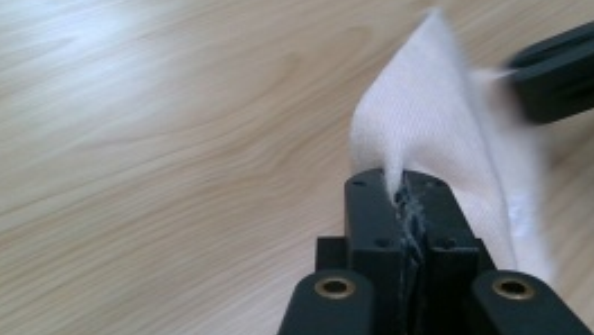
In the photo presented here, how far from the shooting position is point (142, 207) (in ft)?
0.551

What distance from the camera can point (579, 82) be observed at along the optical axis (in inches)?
6.76

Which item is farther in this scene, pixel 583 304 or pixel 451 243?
pixel 583 304

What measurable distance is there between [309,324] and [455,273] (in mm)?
26

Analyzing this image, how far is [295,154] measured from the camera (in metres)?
0.188

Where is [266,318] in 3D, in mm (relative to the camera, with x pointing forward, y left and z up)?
(146, 9, -46)

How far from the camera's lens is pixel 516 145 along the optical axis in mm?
202

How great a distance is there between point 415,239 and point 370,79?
5.77 inches

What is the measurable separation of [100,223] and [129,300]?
0.097 feet

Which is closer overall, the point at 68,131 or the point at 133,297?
the point at 133,297

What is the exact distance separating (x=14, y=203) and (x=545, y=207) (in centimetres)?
18.8

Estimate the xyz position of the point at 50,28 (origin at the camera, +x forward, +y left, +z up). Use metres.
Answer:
(0.221, 0.103, 0.058)

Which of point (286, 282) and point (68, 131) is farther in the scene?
point (68, 131)

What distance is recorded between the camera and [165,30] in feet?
0.746

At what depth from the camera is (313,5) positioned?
25.1 centimetres

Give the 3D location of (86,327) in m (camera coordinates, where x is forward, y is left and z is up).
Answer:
(0.141, 0.059, -0.046)

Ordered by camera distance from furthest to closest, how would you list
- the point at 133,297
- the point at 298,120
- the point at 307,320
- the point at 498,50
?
the point at 498,50
the point at 298,120
the point at 133,297
the point at 307,320

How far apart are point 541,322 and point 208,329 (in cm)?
10.5

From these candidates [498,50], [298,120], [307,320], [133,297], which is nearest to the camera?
[307,320]

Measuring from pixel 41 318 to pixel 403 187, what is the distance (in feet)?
0.362

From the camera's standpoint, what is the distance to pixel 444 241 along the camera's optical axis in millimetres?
76

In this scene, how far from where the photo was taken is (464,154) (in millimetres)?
121

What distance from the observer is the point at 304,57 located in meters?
0.225
